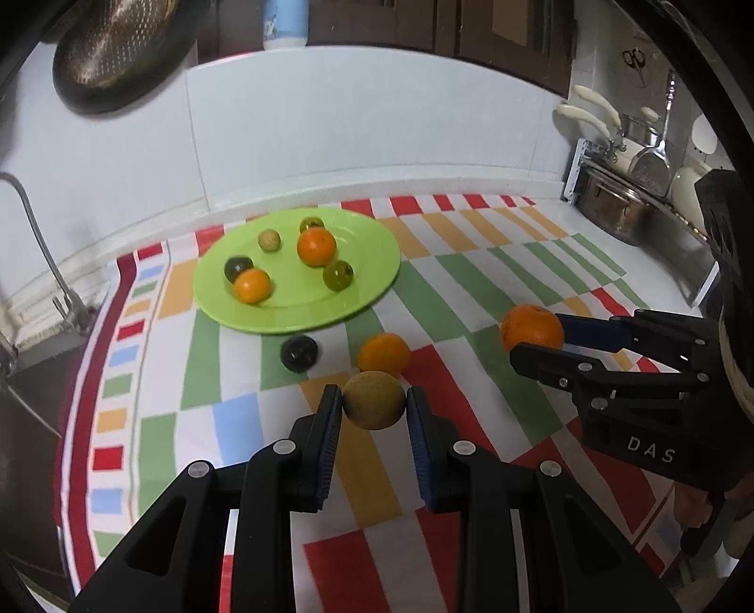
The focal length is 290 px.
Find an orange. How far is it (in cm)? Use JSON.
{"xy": [532, 324], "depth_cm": 15.1}
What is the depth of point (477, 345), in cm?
22.9
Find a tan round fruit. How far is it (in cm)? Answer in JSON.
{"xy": [372, 396], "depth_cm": 11.1}
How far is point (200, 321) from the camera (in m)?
0.242
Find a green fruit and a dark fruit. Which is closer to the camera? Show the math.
Green fruit: at (339, 273), depth ≈ 25.1 cm
Dark fruit: at (299, 352), depth ≈ 19.6 cm
Comparison: 19.6 < 25.1
Closer: dark fruit
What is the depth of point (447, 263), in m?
0.311
